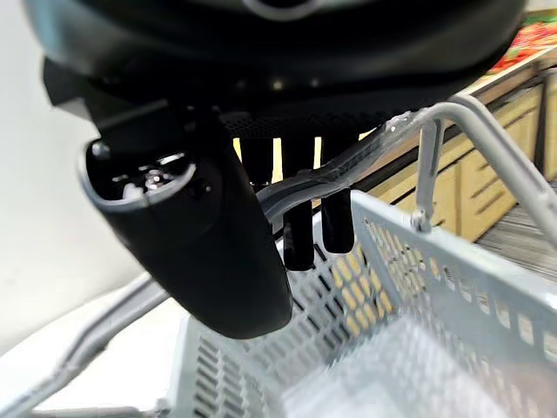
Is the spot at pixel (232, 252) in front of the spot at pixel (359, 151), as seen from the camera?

yes

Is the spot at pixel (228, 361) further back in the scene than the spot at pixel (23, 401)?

yes

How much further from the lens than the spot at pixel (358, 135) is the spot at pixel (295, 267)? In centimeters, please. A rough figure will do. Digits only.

5

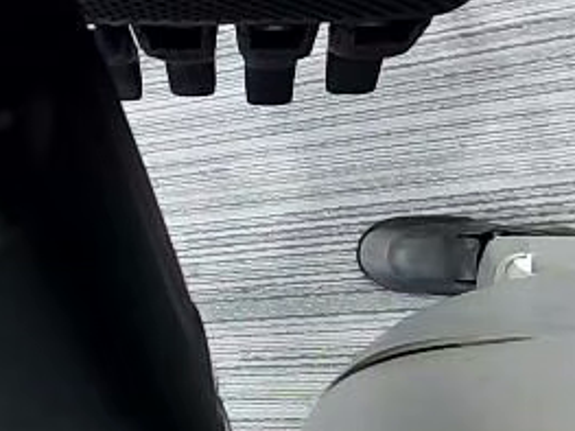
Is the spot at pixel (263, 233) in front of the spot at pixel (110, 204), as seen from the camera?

no

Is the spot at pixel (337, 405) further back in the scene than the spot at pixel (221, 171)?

no

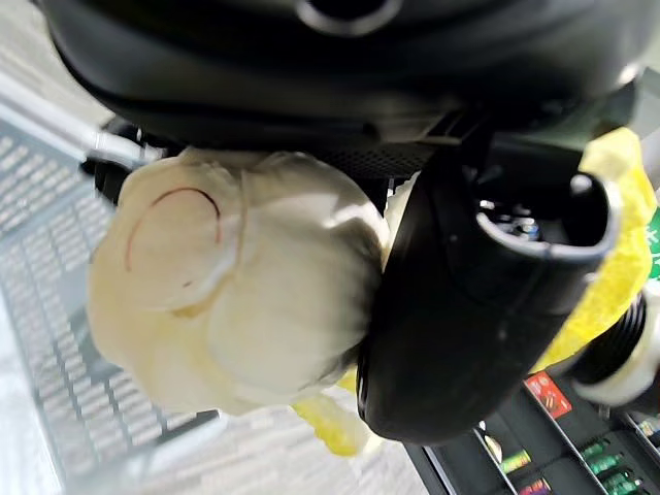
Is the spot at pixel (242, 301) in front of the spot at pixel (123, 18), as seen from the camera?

no

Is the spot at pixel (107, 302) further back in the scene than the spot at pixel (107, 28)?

yes

